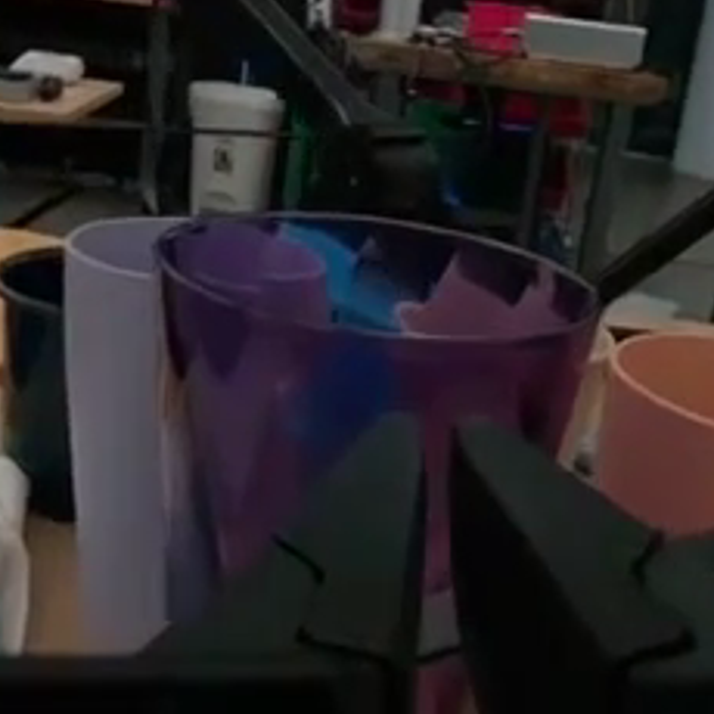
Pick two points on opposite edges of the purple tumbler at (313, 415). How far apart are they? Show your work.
Actual span ~ 8.1 cm
Endpoints: (165, 418), (568, 411)
Span in the image = sqrt((568 - 165)**2 + (418 - 411)**2) = 403 px
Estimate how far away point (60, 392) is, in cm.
39.9
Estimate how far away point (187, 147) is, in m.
4.98
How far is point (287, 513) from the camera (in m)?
0.19
